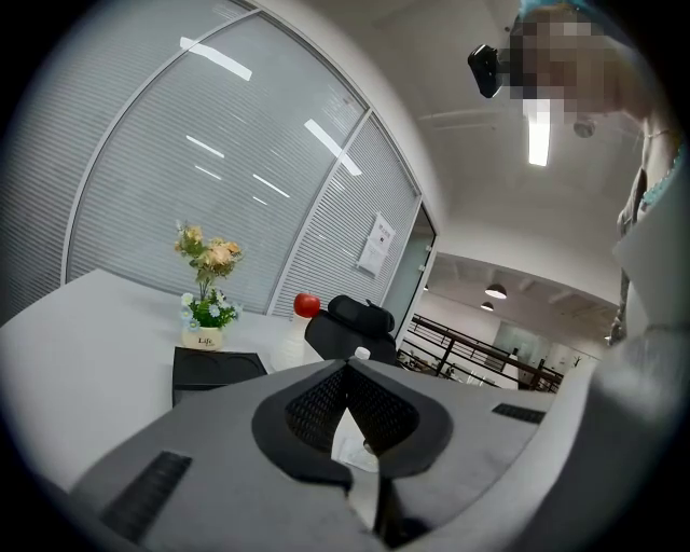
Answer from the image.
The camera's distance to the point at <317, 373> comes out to 8.6 cm.
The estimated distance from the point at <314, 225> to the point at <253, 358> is 78.9 cm.
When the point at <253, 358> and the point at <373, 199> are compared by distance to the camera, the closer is the point at <253, 358>.
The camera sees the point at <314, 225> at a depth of 94.9 cm.
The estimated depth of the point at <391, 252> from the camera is 159.2 cm.
